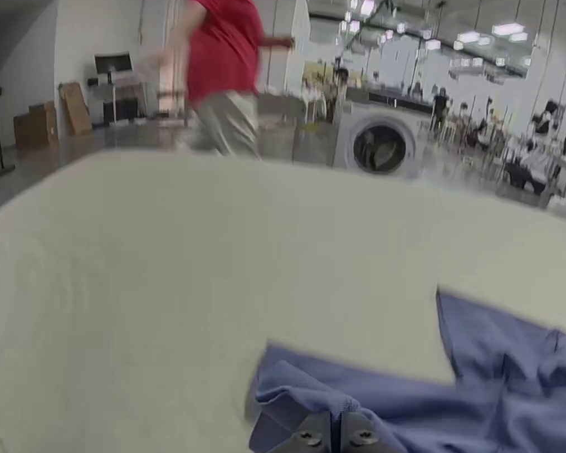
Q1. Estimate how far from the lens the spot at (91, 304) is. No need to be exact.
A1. Depth: 0.35 meters.

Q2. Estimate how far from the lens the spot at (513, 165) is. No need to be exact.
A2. Depth: 4.03 meters.

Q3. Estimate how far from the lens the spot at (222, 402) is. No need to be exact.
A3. Depth: 0.25 meters.

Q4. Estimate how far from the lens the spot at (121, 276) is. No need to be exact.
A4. Depth: 0.40 meters.

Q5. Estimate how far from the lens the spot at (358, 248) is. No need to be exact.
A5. Depth: 0.53 meters.

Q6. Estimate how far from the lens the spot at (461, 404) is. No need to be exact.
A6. Depth: 0.24 meters.

